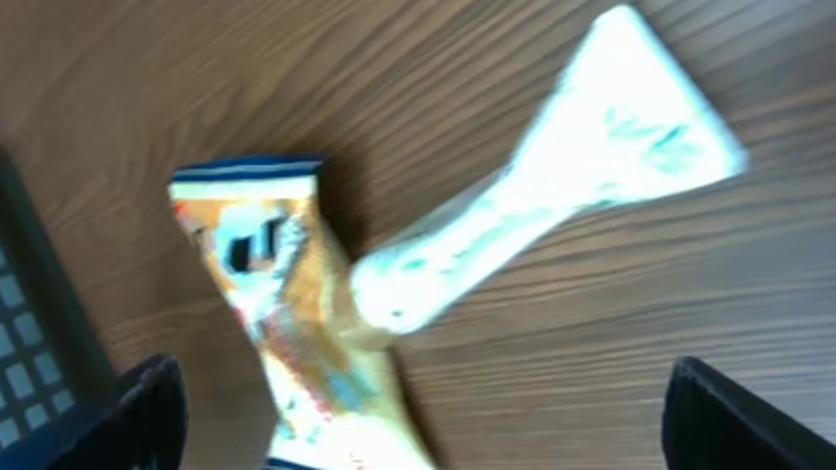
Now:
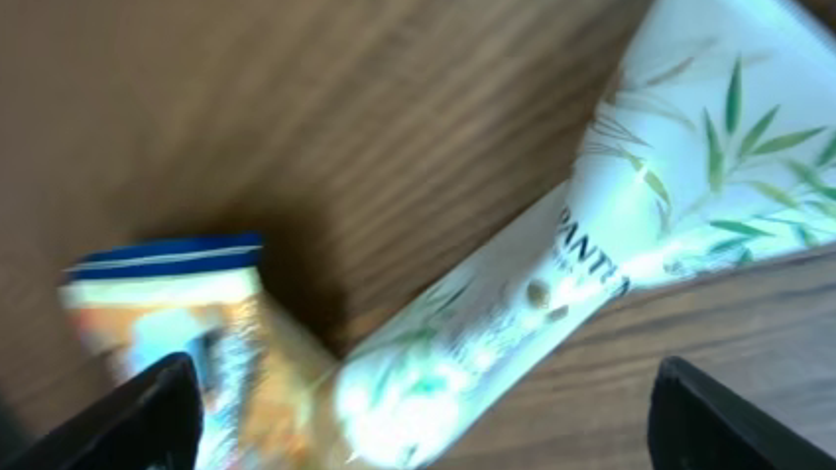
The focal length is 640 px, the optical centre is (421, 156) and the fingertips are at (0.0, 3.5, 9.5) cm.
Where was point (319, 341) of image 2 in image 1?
[344, 253]
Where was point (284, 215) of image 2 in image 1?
[336, 153]
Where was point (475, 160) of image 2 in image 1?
[473, 130]
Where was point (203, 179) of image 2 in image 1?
[281, 122]
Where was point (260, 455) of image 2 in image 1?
[292, 314]
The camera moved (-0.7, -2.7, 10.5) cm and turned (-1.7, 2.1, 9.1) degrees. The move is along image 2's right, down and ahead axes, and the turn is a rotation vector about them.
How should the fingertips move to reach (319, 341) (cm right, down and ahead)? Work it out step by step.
In image 1: (344, 253)
Lens distortion: small
Without the rotation = (344, 253) rotated by (1.7, -2.1, -9.1) degrees = (335, 247)
Disparity in y = 247 − 341 = -94 px
Pixels from centre = 247 − 156 = 91 px
Depth = (focal length × move down − pixels from centre × move ahead) ÷ disparity = (640 × (-2.7) − 91 × 10.5) ÷ (-94) = (-1728 − 955.5) ÷ (-94) = -2683.5 ÷ (-94) = 28.5 cm
Right of the camera = (x − centre x) × depth ÷ focal length = (319 − 421) × 28.5 ÷ 640 = -4.5 cm
Down from the camera = (y − centre y) × depth ÷ focal length = (341 − 156) × 28.5 ÷ 640 = 8.2 cm
Offset = (right, down, depth) − fingertips = (-4.5, 8.2, 28.5) − (0.0, 3.5, 9.5) = (-4.5, 4.7, 19.0) cm
Between the fingers? no
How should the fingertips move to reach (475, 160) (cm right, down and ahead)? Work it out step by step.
In image 1: (473, 130)
Lens distortion: small
Without the rotation = (473, 130) rotated by (1.7, -2.1, -9.1) degrees = (443, 105)
Disparity in y = 105 − 160 = -55 px
Pixels from centre = 105 − 156 = -51 px
Depth = (focal length × move down − pixels from centre × move ahead) ÷ disparity = (640 × (-2.7) − (-51) × 10.5) ÷ (-55) = (-1728 − (-535.5)) ÷ (-55) = -1192.5 ÷ (-55) = 21.7 cm
Right of the camera = (x − centre x) × depth ÷ focal length = (475 − 421) × 21.7 ÷ 640 = 1.8 cm
Down from the camera = (y − centre y) × depth ÷ focal length = (160 − 156) × 21.7 ÷ 640 = 0.1 cm
Offset = (right, down, depth) − fingertips = (1.8, 0.1, 21.7) − (0.0, 3.5, 9.5) = (1.8, -3.4, 12.2) cm
Between the fingers? no
